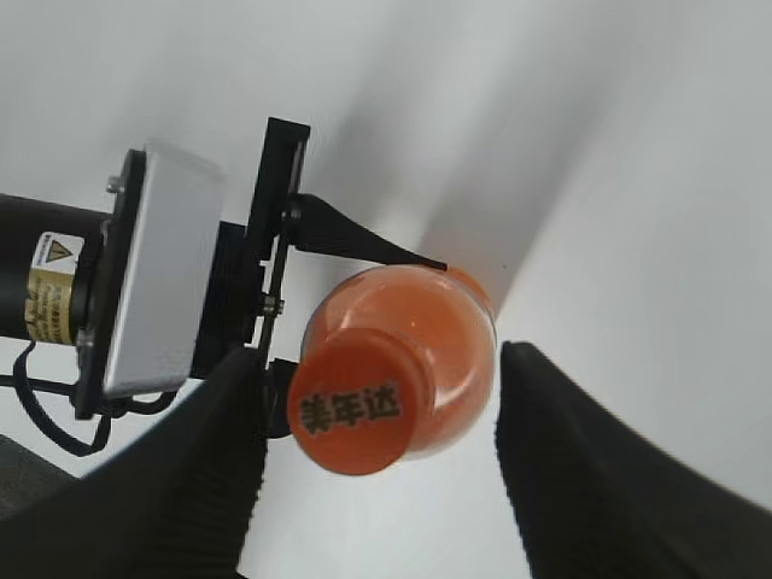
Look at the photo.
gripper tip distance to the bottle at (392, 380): 0.4 cm
